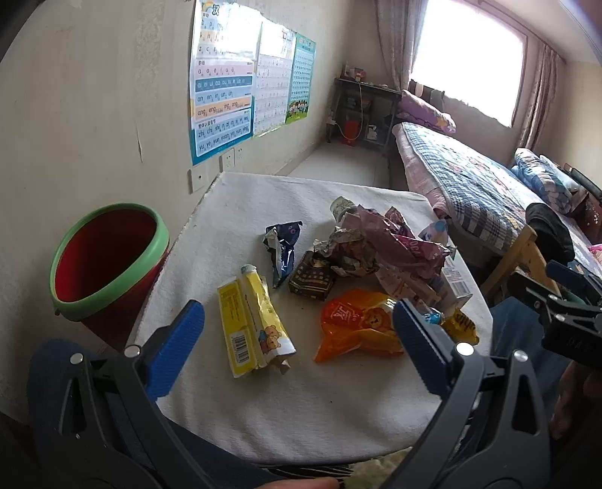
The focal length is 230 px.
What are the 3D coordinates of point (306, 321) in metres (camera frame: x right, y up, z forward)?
(0.008, -0.102, 0.264)

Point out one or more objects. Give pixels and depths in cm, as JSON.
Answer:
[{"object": "desk", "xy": [263, 414], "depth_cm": 17.2}, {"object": "orange bag", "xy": [358, 324], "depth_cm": 23.3}, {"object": "flattened yellow carton", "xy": [253, 322], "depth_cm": 20.9}, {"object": "torn blue wrapper", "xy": [281, 252], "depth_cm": 27.5}, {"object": "bin", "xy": [107, 260], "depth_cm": 35.9}, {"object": "dark brown box", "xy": [311, 279], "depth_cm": 28.6}]

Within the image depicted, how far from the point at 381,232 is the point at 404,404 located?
0.672 feet

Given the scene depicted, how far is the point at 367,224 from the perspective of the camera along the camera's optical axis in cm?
27.2

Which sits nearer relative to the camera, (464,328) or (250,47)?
(464,328)

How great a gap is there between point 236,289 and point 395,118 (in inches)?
94.14

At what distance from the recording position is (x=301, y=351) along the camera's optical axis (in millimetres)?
232

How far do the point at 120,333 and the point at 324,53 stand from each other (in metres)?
1.996

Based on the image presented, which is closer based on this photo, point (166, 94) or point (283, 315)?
point (283, 315)

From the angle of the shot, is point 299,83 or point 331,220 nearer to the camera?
point 331,220

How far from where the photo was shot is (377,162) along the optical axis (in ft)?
6.726

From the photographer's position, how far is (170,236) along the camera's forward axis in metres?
0.681

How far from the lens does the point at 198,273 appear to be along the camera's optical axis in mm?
294

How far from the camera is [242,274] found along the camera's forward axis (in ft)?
0.801

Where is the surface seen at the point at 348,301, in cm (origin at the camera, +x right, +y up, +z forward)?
(5.9, -7.7, 26.5)

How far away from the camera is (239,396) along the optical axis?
0.182 m

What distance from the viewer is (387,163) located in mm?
2074

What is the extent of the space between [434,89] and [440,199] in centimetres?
239.3
